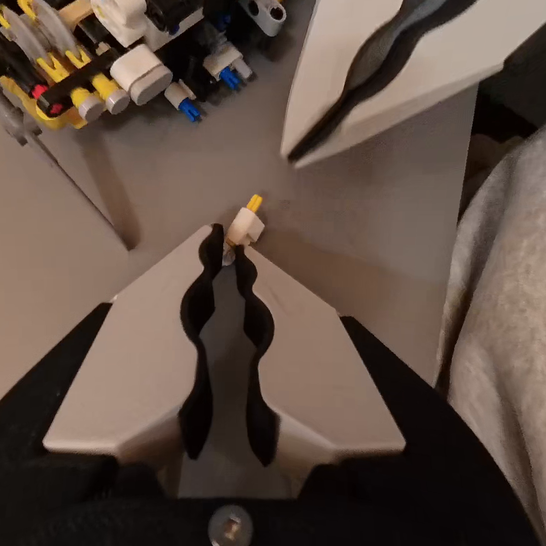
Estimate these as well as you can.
Prompt: Point [182, 342] nearer to the lens than point [6, 160]? Answer yes or no.
Response: yes

Prompt: Estimate how far from the lens point [417, 261] is. Roughly is fine. Reply in plain English.
Response: Point [417, 261] is at a depth of 19 cm.

Prompt: How long would a straight line from point [456, 262] to point [182, 342] be? Roughly is fine. Reply in plain English.
Response: From point [456, 262] to point [182, 342] it is 17 cm.

